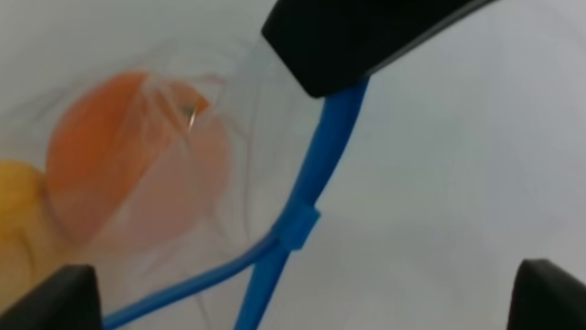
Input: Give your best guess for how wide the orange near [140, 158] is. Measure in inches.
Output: 3.7 in
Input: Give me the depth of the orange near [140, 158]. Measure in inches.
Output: 14.1 in
